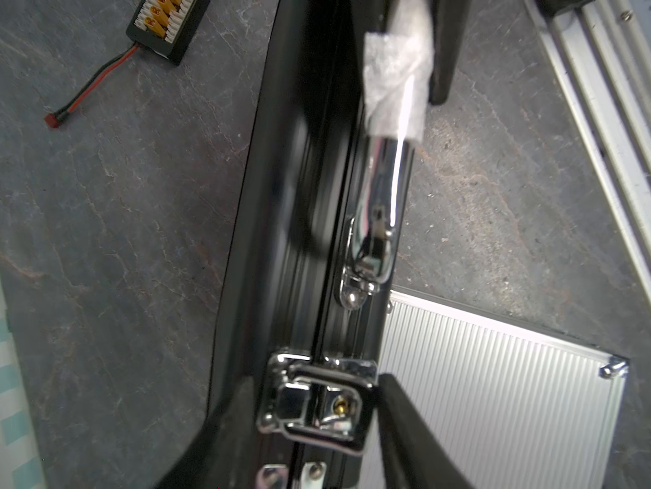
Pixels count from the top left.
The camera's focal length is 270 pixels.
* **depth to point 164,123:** 32.7cm
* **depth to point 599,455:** 22.8cm
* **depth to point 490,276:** 29.6cm
